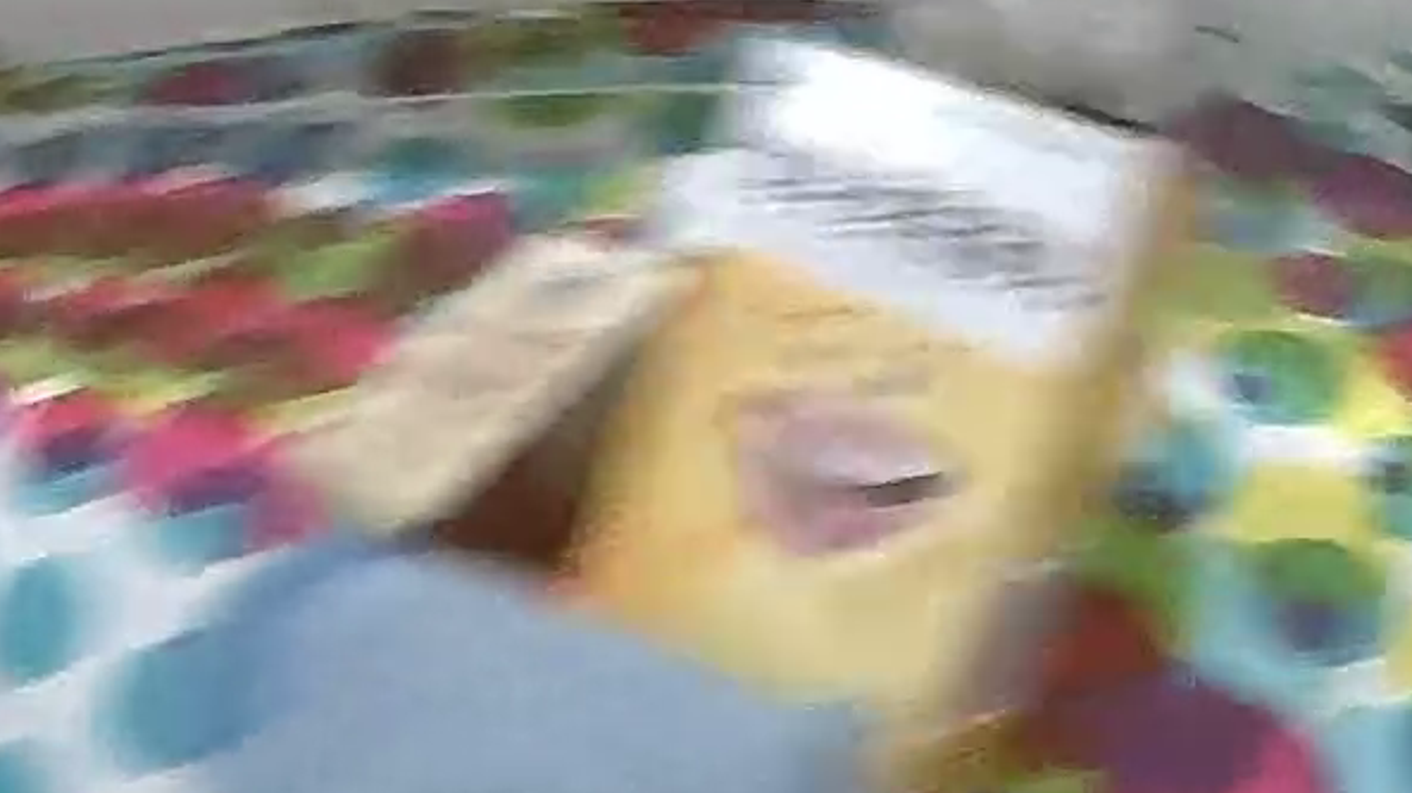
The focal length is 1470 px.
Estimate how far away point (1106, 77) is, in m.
0.278
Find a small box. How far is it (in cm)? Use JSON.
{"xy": [867, 429], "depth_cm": 16.6}
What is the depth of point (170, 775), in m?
0.210
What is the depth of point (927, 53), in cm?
29.0
